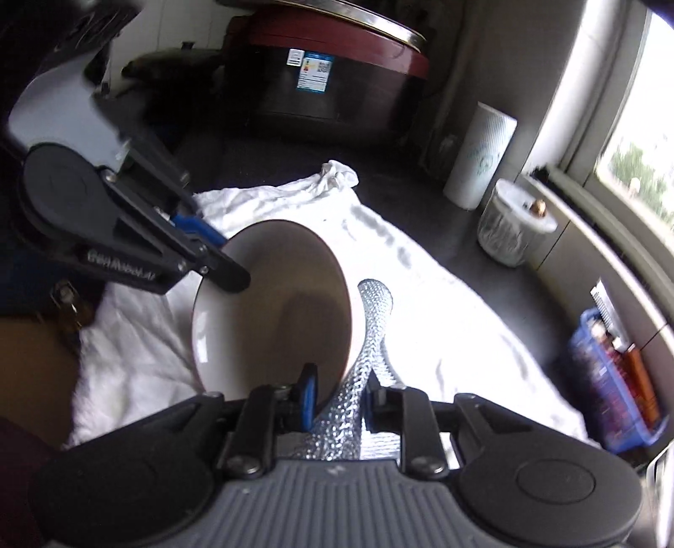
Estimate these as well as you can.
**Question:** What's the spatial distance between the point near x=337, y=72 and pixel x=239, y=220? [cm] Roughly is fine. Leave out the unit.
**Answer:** 30

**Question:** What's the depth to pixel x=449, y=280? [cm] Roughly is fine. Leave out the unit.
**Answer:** 32

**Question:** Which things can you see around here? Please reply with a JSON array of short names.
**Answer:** ["robot grippers", "plate", "silvery cloth", "white cloth", "dark countertop", "large dark red and black pot-like appliance", "white paper roll", "clear jar with white lid", "blue basket", "window"]

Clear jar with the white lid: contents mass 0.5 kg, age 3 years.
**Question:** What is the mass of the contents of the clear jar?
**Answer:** 0.5 kg

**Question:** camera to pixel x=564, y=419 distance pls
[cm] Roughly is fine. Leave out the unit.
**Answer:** 21

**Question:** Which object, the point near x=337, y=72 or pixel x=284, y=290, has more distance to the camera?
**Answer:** point near x=337, y=72

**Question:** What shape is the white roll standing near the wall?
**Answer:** A cylinder

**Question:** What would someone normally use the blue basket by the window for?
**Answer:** It is normally used for holding and organizing small items.

